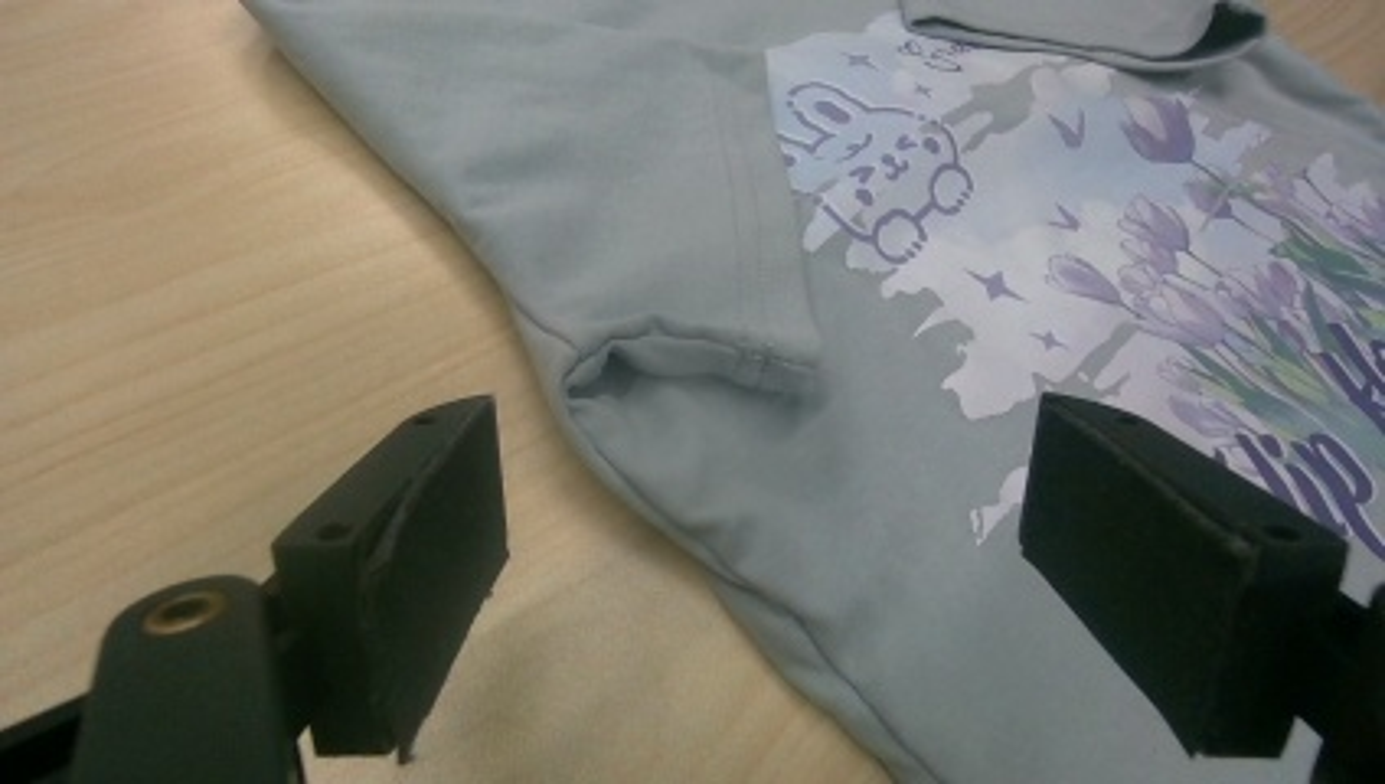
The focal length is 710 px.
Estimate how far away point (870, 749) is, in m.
0.129
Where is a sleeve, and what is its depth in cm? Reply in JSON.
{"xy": [1131, 34], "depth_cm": 28.5}
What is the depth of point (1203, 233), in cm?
23.1
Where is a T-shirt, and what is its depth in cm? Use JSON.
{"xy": [844, 220], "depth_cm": 19.8}
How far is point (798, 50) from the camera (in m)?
0.252
